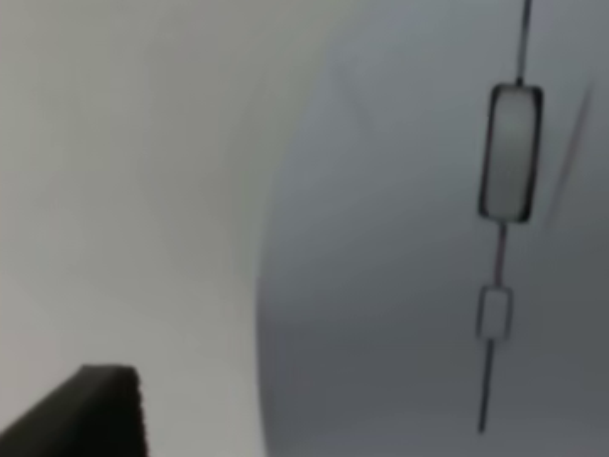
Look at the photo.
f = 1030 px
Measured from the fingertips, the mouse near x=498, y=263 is 1.7cm away.
